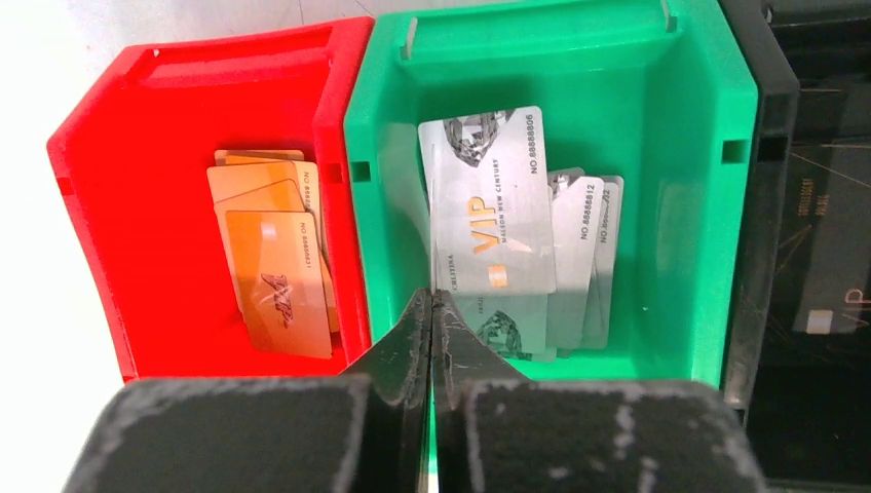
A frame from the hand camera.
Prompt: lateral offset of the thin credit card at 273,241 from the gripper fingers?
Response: Maybe 86 millimetres to the left.

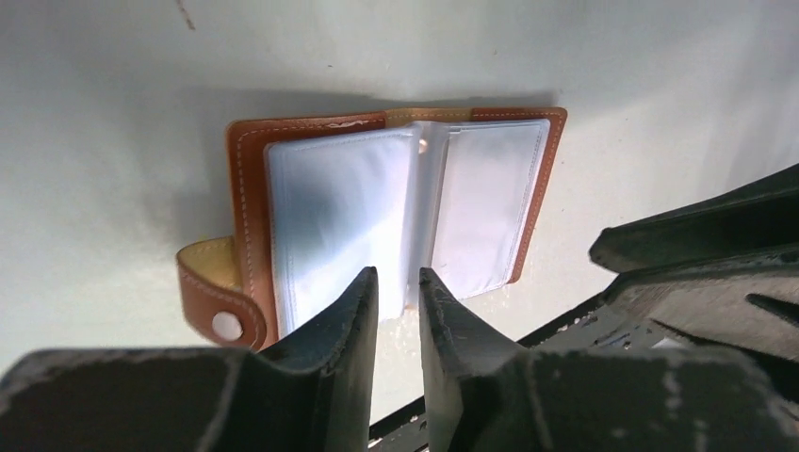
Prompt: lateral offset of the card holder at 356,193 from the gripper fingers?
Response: Maybe 16 millimetres to the left.

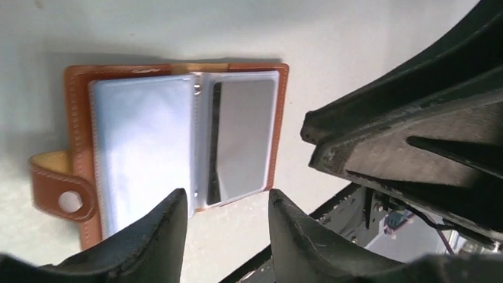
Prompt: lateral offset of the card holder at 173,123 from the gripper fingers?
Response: Maybe 33 millimetres to the left.

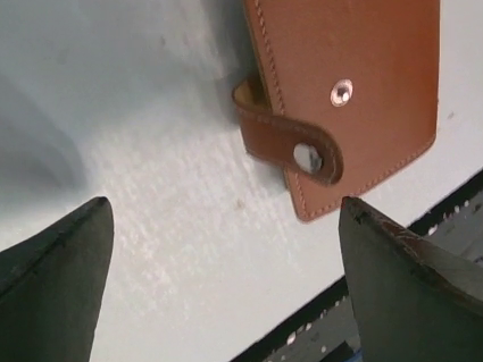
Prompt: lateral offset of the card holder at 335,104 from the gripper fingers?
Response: Maybe 38 millimetres to the right.

